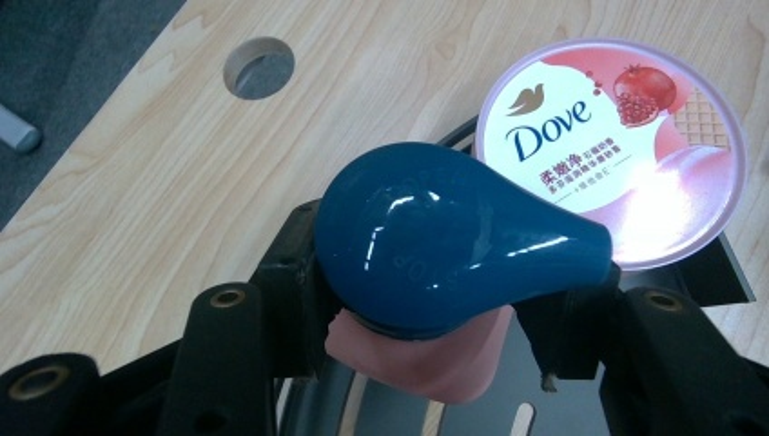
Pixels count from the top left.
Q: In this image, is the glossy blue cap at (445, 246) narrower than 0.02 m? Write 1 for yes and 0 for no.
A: 0
